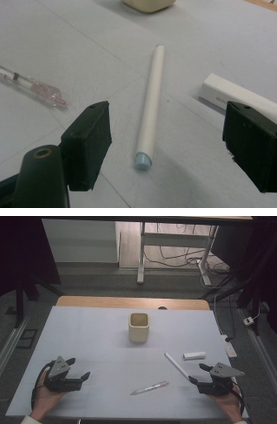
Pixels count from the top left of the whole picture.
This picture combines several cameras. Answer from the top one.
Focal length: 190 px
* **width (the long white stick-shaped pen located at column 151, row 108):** 1.4cm
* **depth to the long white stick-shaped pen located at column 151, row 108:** 16.7cm
